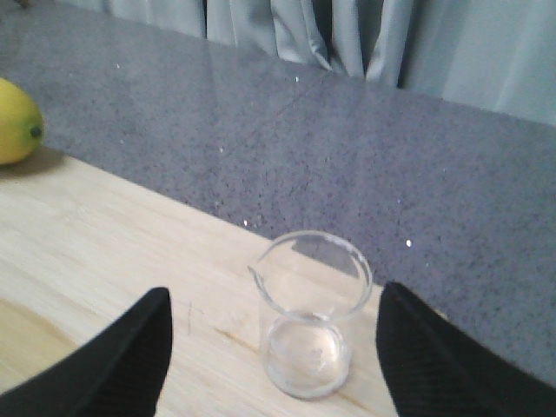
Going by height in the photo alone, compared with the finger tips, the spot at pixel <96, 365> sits lower.
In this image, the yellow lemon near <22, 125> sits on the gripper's left.
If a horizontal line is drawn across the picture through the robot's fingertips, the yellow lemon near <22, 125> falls above it.
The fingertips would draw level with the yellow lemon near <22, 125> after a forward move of 201 millimetres.
